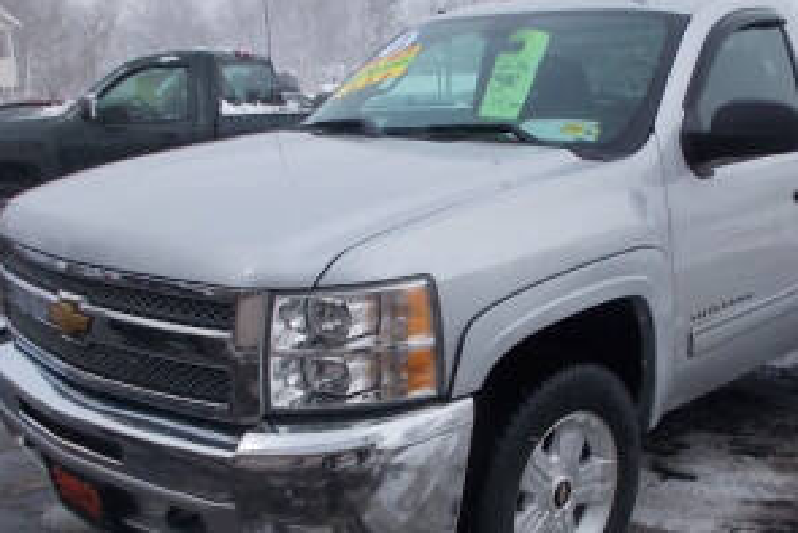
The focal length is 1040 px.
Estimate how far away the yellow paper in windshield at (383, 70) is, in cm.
435.5
